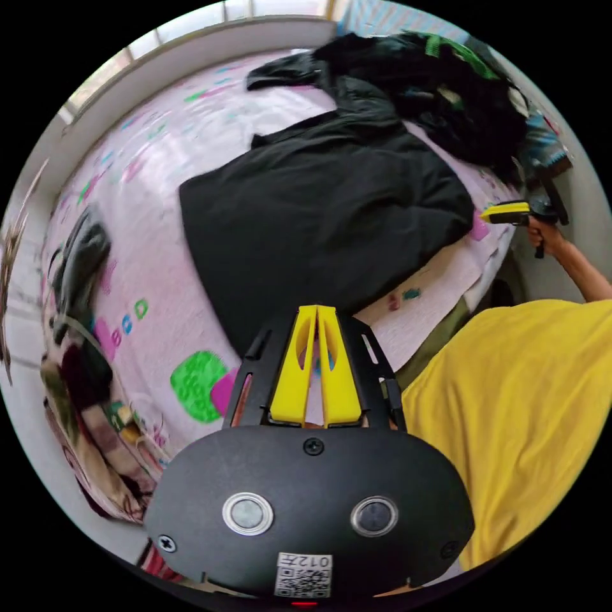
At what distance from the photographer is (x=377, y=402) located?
0.064 m

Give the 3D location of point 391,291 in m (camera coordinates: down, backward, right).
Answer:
(-0.034, -0.291, 0.142)

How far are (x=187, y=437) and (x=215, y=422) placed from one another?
89mm

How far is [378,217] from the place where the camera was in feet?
0.882

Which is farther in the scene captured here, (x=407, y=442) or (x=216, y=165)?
(x=216, y=165)

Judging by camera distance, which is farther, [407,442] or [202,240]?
[202,240]

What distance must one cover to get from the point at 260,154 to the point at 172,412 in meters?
0.526

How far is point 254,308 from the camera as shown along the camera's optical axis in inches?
10.69

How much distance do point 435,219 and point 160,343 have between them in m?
0.563

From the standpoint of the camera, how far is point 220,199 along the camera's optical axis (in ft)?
0.795

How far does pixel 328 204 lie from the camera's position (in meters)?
0.268

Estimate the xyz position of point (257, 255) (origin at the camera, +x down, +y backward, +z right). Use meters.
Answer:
(-0.087, -0.271, -0.083)

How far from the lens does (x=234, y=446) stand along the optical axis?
4.4 centimetres

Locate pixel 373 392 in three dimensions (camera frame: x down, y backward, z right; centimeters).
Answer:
(3.5, -6.8, 2.7)

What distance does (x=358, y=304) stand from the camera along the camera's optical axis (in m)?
0.277

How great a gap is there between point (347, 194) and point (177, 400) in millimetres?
488

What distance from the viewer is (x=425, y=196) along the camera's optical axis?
0.827 ft

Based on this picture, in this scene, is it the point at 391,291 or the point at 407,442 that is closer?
the point at 407,442

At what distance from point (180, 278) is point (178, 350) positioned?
131 millimetres

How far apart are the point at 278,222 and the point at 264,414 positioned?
0.279 m

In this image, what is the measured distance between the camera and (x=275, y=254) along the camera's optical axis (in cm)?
27.4
